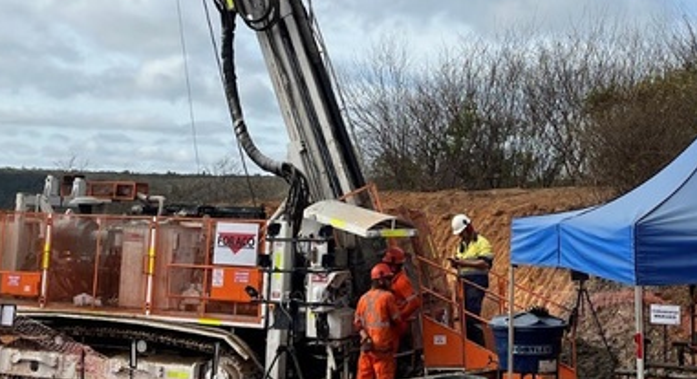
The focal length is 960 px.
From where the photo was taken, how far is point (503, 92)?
29.2m

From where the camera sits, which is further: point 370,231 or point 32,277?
point 32,277

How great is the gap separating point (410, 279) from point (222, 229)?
88.6 inches

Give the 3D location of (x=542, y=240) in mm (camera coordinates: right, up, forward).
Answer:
(1820, -483, 8890)

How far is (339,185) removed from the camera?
1148cm

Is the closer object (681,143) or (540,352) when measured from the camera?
(540,352)

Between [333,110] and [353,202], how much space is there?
120 cm

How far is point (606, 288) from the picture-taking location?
16044mm

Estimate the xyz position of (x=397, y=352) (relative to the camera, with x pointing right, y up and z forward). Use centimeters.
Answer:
(54, -175, 1034)

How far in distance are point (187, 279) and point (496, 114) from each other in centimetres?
1857

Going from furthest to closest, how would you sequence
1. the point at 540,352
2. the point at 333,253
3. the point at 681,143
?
1. the point at 681,143
2. the point at 333,253
3. the point at 540,352

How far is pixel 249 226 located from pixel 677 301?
768 cm

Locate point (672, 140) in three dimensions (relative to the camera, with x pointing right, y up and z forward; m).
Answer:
(6.27, 0.95, 18.09)

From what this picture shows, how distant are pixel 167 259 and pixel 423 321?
10.3 ft

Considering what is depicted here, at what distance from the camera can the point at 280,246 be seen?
1085cm

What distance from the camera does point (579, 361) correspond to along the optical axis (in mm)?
14359

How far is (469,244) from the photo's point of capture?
40.7ft

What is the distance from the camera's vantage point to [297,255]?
1086 centimetres

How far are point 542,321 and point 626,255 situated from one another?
7.10 feet

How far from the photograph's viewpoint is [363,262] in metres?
11.3

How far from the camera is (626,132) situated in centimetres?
1872

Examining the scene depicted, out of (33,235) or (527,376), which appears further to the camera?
(33,235)

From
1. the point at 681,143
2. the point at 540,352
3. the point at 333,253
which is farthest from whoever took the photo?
the point at 681,143
